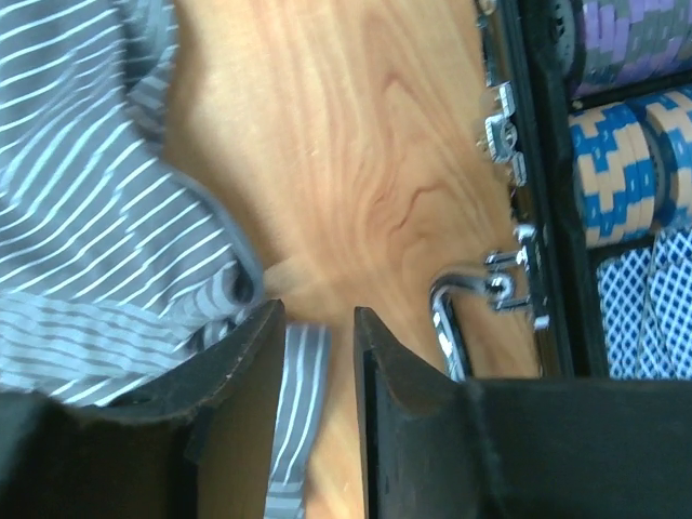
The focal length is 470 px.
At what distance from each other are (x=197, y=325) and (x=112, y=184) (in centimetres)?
6.4

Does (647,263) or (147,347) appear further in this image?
(147,347)

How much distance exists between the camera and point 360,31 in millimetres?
158

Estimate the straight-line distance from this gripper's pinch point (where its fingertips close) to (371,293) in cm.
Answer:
3.7

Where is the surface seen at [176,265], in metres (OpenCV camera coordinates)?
(-0.064, 0.002, 0.174)

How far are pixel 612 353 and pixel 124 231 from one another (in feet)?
0.595

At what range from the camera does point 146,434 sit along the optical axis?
2.04 inches

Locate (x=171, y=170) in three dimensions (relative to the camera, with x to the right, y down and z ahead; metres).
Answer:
(-0.065, -0.033, 0.170)

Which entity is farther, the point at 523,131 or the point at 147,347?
the point at 147,347

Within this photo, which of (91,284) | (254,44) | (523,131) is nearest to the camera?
(523,131)

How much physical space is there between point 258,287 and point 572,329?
0.340 feet

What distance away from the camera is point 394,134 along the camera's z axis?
16.6 centimetres

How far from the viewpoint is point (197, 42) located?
0.530 ft

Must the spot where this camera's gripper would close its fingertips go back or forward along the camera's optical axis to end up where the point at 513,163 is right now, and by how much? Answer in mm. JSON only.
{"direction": "back", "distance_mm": 18}

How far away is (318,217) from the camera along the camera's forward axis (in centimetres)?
17.5

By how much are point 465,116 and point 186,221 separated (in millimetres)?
108

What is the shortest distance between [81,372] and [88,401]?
0.014 metres

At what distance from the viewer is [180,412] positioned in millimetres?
65

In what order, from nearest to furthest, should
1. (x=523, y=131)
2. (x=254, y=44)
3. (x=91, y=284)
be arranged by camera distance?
(x=523, y=131) < (x=254, y=44) < (x=91, y=284)

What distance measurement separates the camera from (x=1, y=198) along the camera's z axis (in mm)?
180

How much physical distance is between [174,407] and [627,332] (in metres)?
0.141

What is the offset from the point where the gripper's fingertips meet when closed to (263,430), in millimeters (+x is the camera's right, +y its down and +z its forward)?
(-14, 31, -21)

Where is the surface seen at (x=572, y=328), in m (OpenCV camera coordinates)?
(0.068, 0.021, 0.140)

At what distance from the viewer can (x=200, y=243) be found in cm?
17.0

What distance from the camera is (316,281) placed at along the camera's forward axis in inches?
7.14

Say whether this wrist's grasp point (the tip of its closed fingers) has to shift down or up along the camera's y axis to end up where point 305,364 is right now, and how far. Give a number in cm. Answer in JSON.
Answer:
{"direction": "down", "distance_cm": 2.6}
